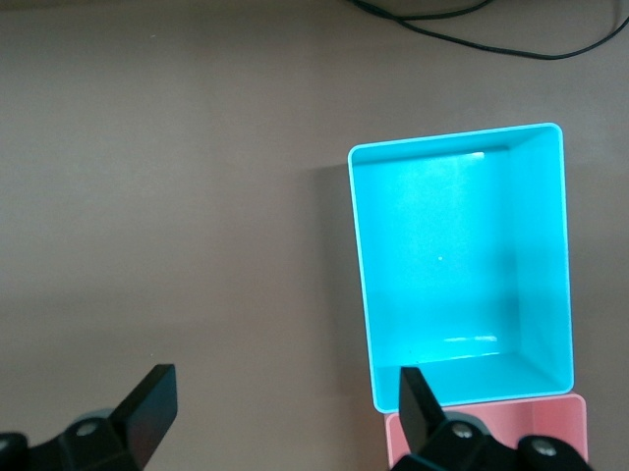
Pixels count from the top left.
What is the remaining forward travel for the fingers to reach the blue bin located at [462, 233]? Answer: 37.1 cm.
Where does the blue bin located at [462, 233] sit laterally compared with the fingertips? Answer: Right 21.8 cm.
